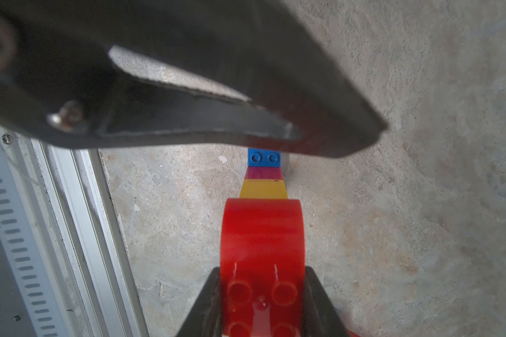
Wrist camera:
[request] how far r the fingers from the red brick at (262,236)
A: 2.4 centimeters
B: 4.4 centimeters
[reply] A
